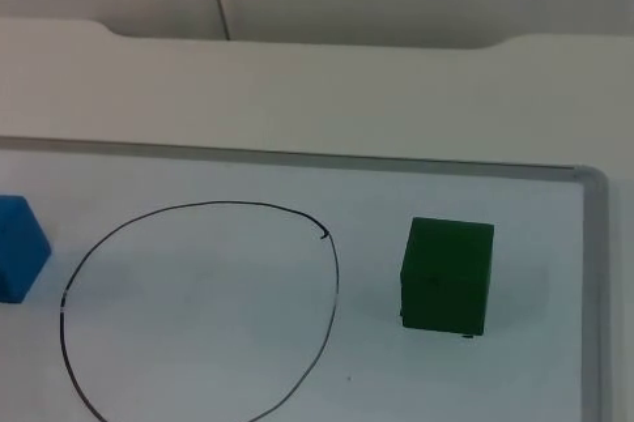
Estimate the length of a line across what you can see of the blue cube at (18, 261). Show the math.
Physical span: about 6.7 cm
Edge pixels: (18, 196), (18, 302)
Apparent span = 302 - 196 = 106 px
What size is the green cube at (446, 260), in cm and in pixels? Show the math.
Physical span: about 6.7 cm
Edge pixels: (440, 331), (450, 219)
Apparent span = sqrt((450 - 440)^2 + (331 - 219)^2) = 112 px
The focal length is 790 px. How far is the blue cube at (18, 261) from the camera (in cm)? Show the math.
Distance = focal length * physical span / apparent span = 790 * 6.7 / 106 = 49.9 cm
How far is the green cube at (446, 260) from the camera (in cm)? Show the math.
Distance = focal length * physical span / apparent span = 790 * 6.7 / 112 = 47.3 cm
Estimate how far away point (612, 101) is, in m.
0.637
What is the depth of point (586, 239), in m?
0.531
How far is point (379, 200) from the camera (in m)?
0.568
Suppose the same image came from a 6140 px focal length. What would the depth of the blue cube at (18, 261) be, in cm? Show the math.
Distance = focal length * physical span / apparent span = 6140 * 6.7 / 106 = 388.1 cm
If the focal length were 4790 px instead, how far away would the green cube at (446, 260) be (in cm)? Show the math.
Distance = focal length * physical span / apparent span = 4790 * 6.7 / 112 = 286.5 cm
